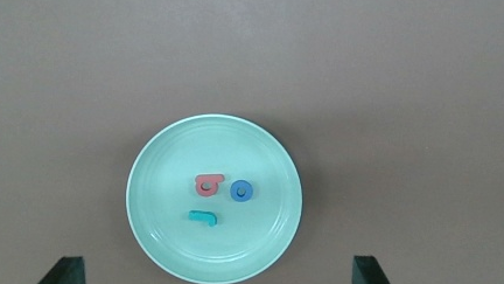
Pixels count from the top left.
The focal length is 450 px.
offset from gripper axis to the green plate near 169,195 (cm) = left: 8.2 / down: 8.7
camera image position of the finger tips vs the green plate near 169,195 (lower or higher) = lower
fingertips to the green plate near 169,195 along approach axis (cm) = 35.7
